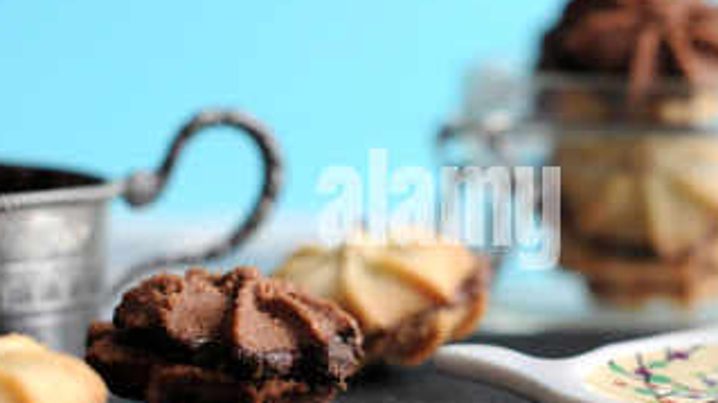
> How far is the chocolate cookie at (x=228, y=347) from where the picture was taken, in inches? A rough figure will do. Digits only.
16
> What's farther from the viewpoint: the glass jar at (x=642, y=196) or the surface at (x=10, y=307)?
glass jar at (x=642, y=196)
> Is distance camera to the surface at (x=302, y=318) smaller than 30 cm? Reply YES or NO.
NO
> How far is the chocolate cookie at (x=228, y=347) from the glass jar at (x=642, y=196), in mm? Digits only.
269
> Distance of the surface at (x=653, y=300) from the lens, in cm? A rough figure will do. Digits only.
67
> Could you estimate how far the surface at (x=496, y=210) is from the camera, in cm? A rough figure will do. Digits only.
69
